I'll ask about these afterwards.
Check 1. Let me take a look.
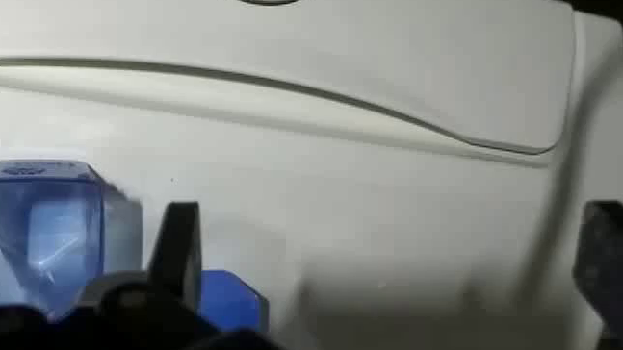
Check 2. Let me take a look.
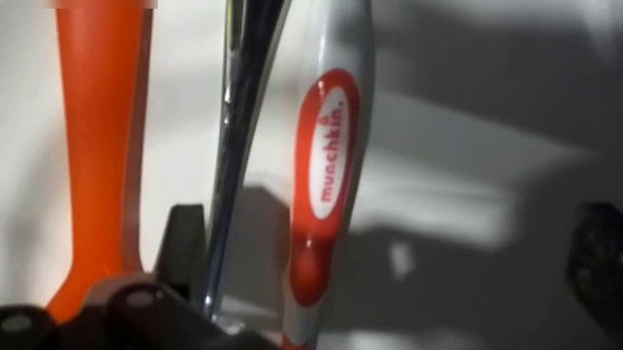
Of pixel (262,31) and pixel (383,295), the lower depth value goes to pixel (262,31).
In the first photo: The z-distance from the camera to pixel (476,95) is 52.8 cm.
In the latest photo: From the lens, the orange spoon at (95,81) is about 17.3 cm away.
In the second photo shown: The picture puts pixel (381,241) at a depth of 21.5 cm.
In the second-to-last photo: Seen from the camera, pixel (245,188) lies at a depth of 45.9 cm.
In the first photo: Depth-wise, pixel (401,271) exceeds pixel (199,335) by 41.1 cm.
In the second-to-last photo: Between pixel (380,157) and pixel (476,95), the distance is 9.6 cm.
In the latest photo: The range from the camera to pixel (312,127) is 18.0 cm.
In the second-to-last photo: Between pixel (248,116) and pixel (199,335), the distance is 36.1 cm.
